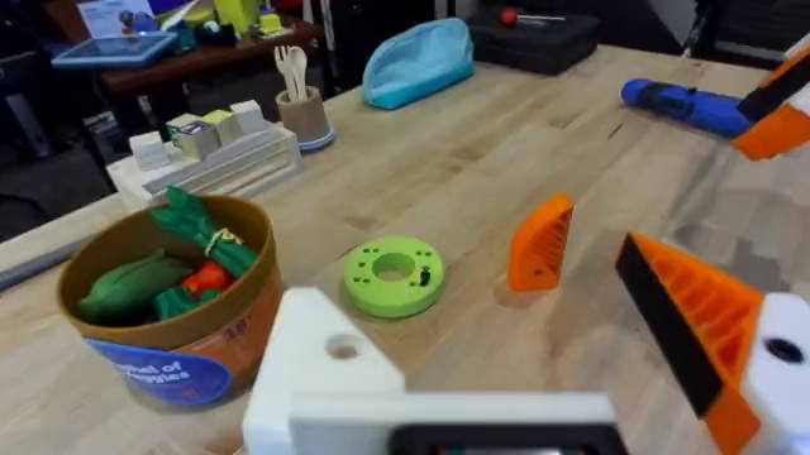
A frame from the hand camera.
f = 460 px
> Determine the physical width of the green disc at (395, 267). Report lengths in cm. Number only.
8.6
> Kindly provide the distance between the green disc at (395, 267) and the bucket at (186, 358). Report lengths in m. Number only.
0.194
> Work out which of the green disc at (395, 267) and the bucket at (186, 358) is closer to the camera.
bucket
